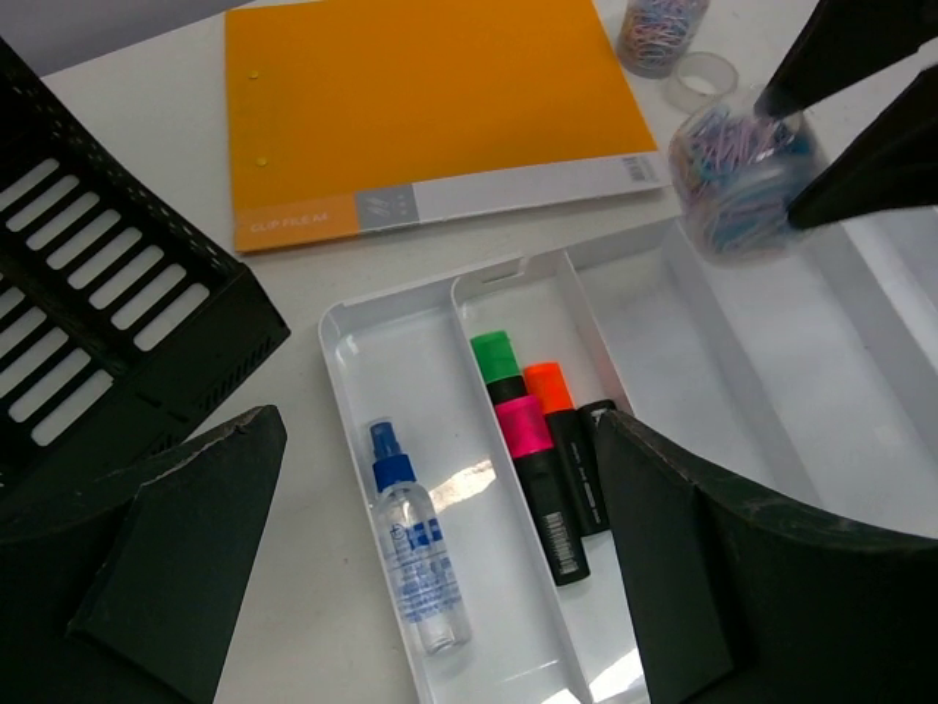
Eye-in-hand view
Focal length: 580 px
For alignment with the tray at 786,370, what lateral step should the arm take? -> 8.7 inches right.
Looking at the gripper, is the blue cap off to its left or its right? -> Left.
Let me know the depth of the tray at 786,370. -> About 14.9 inches.
